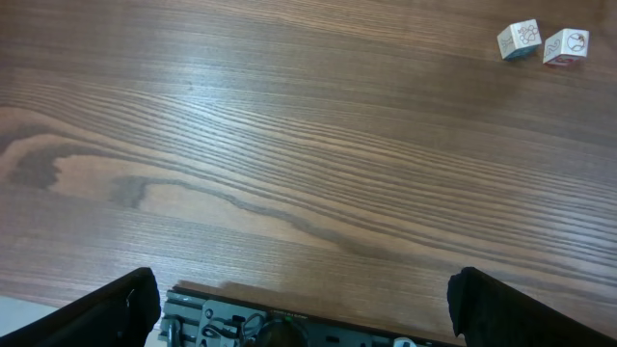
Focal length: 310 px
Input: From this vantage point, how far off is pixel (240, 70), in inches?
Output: Roughly 15.8 in.
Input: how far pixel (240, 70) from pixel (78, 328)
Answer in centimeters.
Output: About 37.6 cm, straight-line.
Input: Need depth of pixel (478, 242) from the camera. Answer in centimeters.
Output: I'd say 37.6 cm.
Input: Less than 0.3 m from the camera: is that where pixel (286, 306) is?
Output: Nope.
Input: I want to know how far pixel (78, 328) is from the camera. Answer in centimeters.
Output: 6.4 cm from the camera.
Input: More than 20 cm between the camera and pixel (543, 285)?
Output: Yep.
